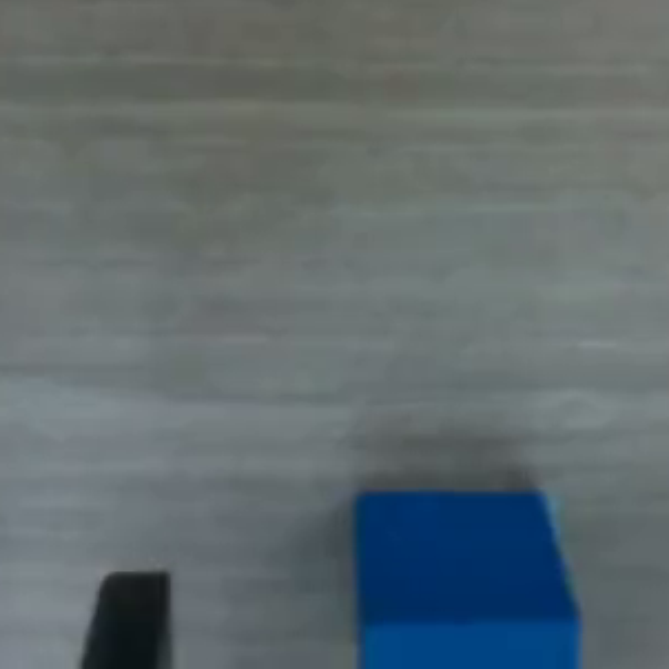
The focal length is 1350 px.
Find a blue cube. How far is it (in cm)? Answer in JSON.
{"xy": [461, 579], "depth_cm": 16.4}
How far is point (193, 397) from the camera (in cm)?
17.7
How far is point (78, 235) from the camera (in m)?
0.17
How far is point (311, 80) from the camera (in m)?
0.16
